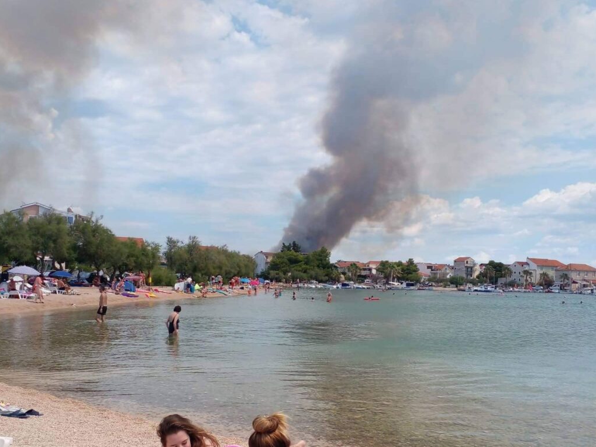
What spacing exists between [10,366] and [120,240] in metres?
57.0

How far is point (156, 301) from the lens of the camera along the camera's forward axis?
54945mm

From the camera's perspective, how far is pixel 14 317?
28758 millimetres

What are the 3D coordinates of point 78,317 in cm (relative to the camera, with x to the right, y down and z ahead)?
(-1299, 556, 3127)

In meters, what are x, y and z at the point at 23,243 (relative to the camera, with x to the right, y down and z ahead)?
(-25.61, 1.83, 49.29)

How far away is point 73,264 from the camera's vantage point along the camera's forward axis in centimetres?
6051

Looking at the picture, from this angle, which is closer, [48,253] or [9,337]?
[9,337]

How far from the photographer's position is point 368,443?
31.0 feet

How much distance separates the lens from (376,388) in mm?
14319

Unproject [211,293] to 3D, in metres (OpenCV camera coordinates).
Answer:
(-12.71, 10.27, 77.51)

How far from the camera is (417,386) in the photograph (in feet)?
49.0

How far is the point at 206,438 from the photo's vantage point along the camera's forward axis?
410 cm

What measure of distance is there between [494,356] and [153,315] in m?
23.0

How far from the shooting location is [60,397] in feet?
37.6

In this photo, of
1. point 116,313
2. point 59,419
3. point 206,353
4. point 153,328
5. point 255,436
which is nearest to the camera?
point 255,436

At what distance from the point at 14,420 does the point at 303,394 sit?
6725 millimetres

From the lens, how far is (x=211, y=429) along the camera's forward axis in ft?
32.3

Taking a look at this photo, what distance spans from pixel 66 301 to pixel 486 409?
3454 centimetres

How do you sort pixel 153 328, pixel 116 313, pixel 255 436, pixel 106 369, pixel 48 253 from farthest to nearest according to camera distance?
1. pixel 48 253
2. pixel 116 313
3. pixel 153 328
4. pixel 106 369
5. pixel 255 436

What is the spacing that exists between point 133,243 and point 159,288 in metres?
7.05

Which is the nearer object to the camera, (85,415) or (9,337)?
(85,415)

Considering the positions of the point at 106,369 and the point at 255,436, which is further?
the point at 106,369

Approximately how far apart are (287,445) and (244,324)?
30.2 meters
